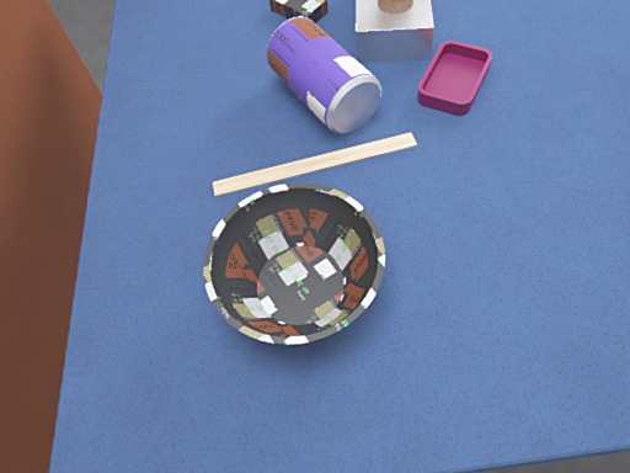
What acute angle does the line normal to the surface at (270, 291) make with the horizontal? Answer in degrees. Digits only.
90
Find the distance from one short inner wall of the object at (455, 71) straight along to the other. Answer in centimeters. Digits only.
8.0
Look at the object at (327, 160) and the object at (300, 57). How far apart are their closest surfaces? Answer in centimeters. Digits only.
1.7
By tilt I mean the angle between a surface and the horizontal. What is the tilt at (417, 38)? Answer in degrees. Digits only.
90
